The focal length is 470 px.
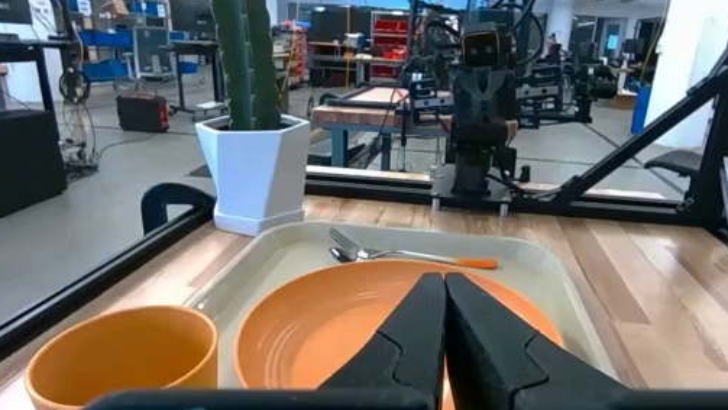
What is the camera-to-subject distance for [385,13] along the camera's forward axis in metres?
4.521

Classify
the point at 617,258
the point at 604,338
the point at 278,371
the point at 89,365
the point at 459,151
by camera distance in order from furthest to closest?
the point at 459,151, the point at 617,258, the point at 604,338, the point at 278,371, the point at 89,365

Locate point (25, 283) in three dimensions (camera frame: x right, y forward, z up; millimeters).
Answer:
(-1581, 2319, -369)

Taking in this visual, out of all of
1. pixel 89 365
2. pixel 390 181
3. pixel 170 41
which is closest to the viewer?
pixel 89 365

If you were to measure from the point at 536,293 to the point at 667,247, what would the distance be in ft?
0.871

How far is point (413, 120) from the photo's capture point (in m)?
1.732

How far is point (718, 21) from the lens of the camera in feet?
10.978

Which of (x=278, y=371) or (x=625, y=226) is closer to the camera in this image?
(x=278, y=371)

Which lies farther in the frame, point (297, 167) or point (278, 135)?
point (297, 167)

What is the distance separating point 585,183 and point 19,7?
15.281 feet

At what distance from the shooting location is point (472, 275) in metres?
0.460

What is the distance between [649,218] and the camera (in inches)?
27.09

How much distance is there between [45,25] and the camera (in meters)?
4.254

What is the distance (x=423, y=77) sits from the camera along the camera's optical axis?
1749 millimetres

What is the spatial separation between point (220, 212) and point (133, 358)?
38.8 cm

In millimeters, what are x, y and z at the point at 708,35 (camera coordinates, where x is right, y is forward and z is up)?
(2671, 3403, 1316)

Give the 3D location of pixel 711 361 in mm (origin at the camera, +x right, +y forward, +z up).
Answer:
(300, 374, -135)

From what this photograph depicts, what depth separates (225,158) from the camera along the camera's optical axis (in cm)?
59.2

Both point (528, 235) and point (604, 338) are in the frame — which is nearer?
point (604, 338)

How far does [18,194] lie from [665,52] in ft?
15.947

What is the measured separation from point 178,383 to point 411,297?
16.8 cm

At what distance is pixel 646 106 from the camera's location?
4200mm

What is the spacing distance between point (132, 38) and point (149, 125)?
35.54 inches
